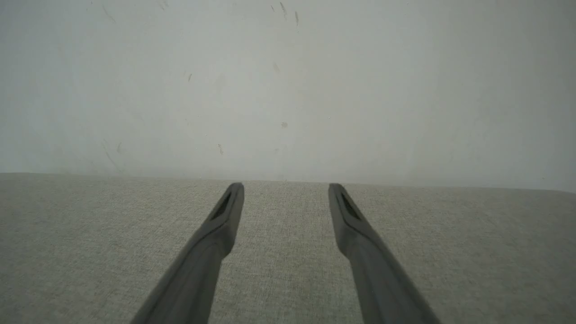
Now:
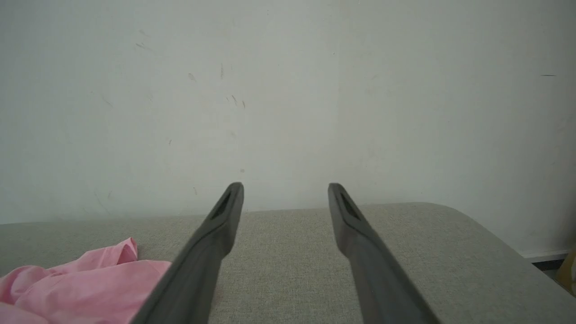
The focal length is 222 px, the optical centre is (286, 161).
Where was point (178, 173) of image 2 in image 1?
[200, 124]
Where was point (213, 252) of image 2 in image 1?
on the gripper
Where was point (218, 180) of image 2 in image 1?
[250, 136]
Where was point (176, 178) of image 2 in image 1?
[197, 131]
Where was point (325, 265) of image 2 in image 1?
[464, 295]
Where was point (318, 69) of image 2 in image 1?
out of view
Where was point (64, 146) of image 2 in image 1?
[65, 82]
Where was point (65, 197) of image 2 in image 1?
[72, 148]
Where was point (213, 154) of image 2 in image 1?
[246, 98]
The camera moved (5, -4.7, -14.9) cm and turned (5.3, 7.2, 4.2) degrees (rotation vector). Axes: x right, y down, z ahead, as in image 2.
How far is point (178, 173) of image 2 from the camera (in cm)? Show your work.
Match in image 1: (200, 124)
Lens distortion: small
Without the rotation = (200, 124) rotated by (-5.3, -7.2, -4.2) degrees = (165, 151)
Shift in y = 151 - 173 = -22 px
Pixels from centre = 151 - 161 = -10 px
Depth = (focal length * move down - pixels from centre * move ahead) / shift = (222 * (-4.7) - (-10) * (-14.9)) / (-22) = (-1043.4 - 149) / (-22) = -1192.4 / (-22) = 54.2 cm
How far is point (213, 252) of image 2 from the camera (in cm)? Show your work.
Match in image 1: it moves with the camera, so can't triangulate
Depth ~ 7.6 cm
